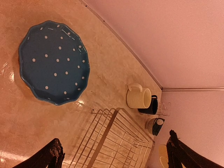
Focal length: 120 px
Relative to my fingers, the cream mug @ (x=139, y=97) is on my right.
